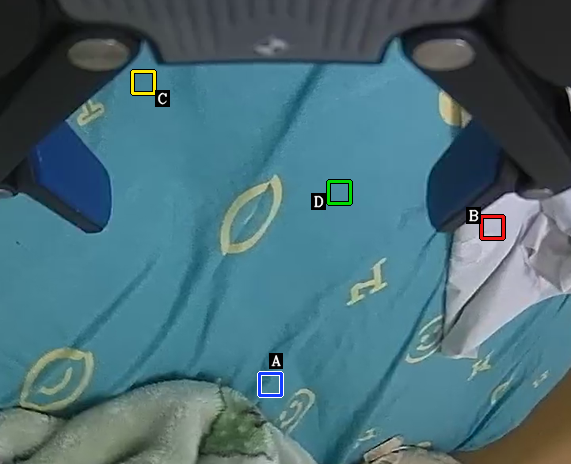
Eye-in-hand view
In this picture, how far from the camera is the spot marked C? 323 mm
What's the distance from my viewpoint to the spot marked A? 607 mm
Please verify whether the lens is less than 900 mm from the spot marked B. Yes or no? yes
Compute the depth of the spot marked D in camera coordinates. 454 mm
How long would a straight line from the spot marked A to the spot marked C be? 382 mm
